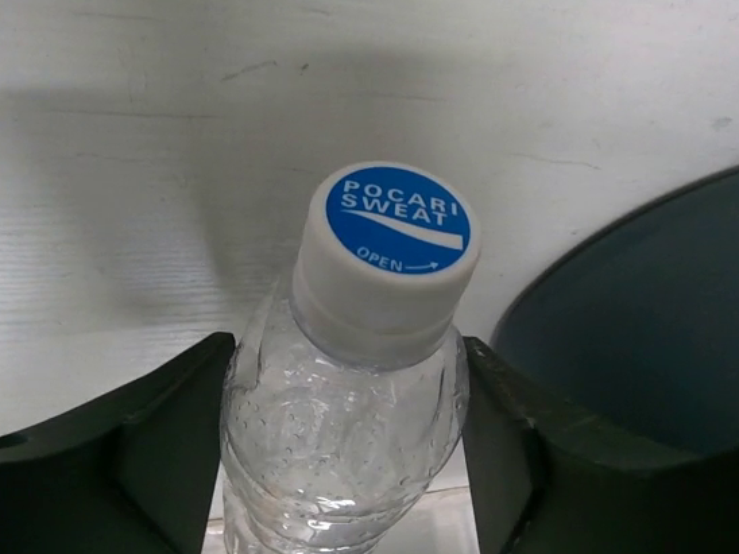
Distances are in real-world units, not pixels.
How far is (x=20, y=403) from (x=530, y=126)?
0.593ft

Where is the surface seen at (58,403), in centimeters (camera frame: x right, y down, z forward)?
(-10.7, 4.4, 17.9)

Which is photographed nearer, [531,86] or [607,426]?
[607,426]

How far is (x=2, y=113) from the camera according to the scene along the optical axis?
9.4 cm

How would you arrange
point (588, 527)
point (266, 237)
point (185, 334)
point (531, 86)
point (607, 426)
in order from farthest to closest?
point (185, 334) → point (266, 237) → point (531, 86) → point (607, 426) → point (588, 527)

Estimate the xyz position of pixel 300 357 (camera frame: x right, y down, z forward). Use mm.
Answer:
(-15, 17, 112)

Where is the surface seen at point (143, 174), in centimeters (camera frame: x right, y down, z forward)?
(-4.7, -2.1, 11.0)

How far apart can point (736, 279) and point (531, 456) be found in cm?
9.0

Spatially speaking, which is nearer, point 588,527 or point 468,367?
point 588,527

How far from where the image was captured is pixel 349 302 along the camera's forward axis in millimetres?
95

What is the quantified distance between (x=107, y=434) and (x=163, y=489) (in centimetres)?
2.5

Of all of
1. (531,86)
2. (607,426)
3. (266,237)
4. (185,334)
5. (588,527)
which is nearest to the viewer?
(588,527)

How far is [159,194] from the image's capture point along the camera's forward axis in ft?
0.379

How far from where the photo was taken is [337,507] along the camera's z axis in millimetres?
124

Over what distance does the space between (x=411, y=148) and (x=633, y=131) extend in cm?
5.4

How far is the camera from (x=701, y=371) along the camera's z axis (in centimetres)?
12.5

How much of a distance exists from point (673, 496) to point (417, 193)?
6.9 centimetres

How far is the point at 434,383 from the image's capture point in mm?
119

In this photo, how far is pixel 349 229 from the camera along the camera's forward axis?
9.4 centimetres

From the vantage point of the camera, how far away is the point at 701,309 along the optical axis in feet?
0.428

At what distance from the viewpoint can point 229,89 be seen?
3.89 inches

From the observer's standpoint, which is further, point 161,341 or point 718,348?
point 161,341

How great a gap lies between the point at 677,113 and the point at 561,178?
0.029 metres
